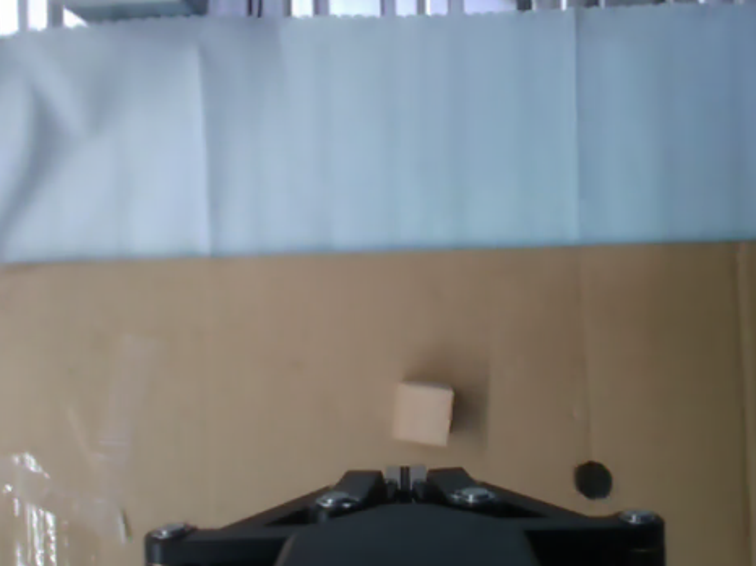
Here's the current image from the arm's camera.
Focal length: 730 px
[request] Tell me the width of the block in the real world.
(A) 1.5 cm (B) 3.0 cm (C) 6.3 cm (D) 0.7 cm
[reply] (B)
